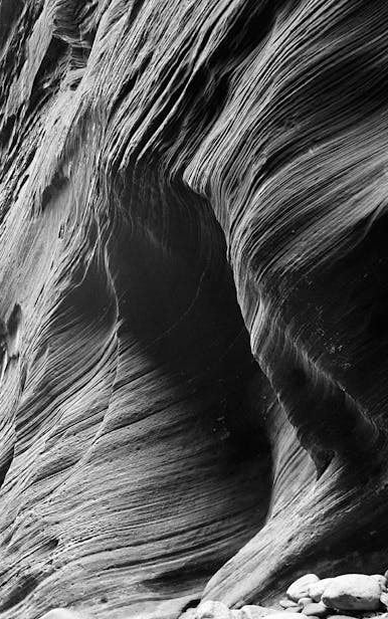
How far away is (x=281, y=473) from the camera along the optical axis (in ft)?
26.4

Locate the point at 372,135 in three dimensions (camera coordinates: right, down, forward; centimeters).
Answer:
(159, -154, 672)

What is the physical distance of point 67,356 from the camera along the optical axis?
11344 millimetres

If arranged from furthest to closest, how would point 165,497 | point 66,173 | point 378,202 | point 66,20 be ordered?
point 66,20 → point 66,173 → point 165,497 → point 378,202

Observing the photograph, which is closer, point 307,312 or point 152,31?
point 307,312

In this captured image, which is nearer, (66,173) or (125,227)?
(125,227)

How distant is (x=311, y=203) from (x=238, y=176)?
1.13 m

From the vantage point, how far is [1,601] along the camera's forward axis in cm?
970

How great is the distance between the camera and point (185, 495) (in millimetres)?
8984

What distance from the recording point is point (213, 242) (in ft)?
29.4

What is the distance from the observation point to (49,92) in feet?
50.1

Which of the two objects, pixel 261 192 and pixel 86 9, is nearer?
pixel 261 192

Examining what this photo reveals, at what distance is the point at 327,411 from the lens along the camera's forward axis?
6898 millimetres

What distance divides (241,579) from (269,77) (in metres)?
4.84

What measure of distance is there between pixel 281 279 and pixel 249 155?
1.45 meters

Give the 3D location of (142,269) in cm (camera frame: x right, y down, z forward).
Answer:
(-68, -51, 993)

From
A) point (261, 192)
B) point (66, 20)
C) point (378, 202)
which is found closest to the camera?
point (378, 202)

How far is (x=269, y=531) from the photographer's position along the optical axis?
23.0ft

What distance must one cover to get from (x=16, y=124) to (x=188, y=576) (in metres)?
11.5

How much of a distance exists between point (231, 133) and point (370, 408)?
3.32 meters

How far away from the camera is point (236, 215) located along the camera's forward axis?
761 centimetres

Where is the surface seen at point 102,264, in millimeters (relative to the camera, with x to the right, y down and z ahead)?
(-1283, -609, 10611)

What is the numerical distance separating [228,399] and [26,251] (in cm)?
616
